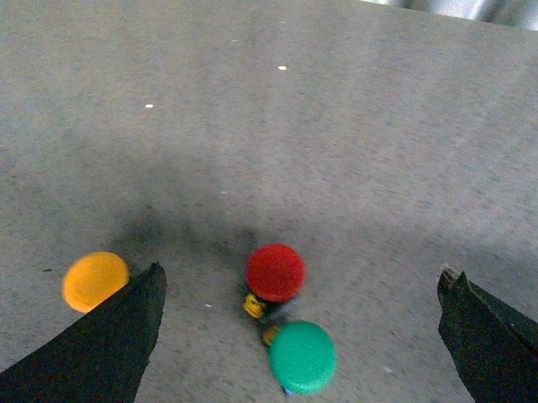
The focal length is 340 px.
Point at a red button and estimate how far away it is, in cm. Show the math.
Position in the image: (275, 273)
Opposite edges: (248, 258), (302, 285)
Apparent size = √((302 - 248)² + (285 - 258)²) = 60 px
Physical size ≈ 3.7 cm
Depth = focal length · physical size / apparent size = 340 · 3.7 / 60 = 21.0 cm
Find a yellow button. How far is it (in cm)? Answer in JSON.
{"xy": [99, 273], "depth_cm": 21.4}
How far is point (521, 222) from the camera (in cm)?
31.0
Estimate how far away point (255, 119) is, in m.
0.37
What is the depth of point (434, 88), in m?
0.41
